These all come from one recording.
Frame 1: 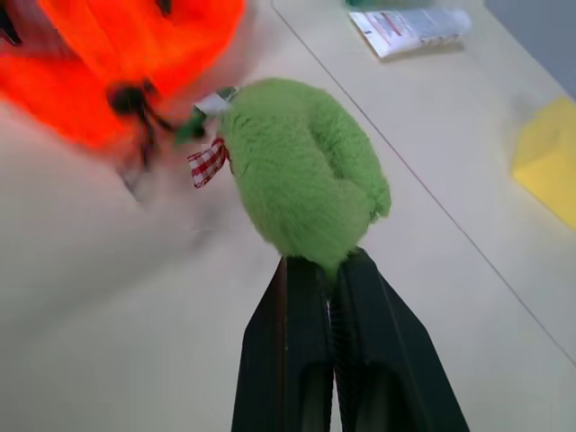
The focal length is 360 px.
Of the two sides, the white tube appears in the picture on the right.
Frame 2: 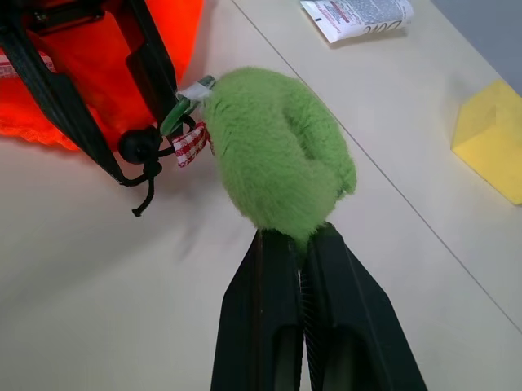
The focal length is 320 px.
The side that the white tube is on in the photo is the right.
